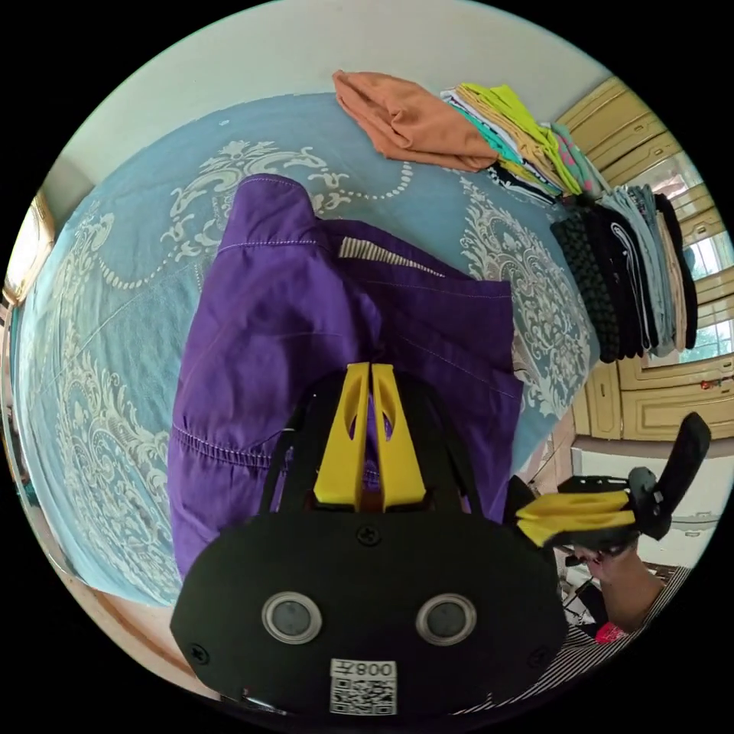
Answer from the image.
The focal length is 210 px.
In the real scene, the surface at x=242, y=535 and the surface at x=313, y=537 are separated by 2.2 centimetres, point to point.
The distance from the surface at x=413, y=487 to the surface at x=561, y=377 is 43.7 centimetres.
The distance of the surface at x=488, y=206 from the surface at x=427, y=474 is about 50.3 centimetres.
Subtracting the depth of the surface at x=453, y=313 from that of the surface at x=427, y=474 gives -17.5 centimetres.
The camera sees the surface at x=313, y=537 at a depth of 4.6 centimetres.
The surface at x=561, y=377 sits 31.5 centimetres from the camera.
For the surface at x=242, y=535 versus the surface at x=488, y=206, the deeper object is the surface at x=488, y=206.
